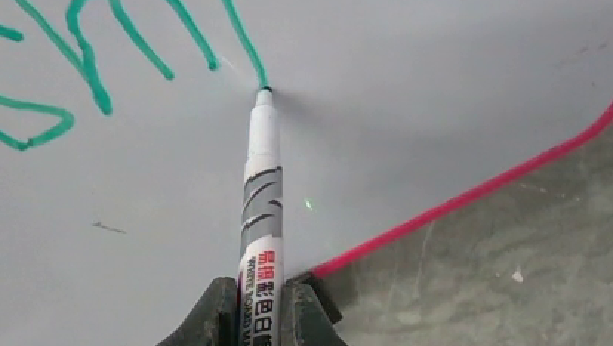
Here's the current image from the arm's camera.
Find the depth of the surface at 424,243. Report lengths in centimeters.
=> 27.1cm
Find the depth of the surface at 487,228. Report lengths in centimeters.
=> 27.0cm
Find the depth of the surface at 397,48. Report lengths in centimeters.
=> 17.9cm
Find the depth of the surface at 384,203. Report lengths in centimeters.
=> 22.1cm
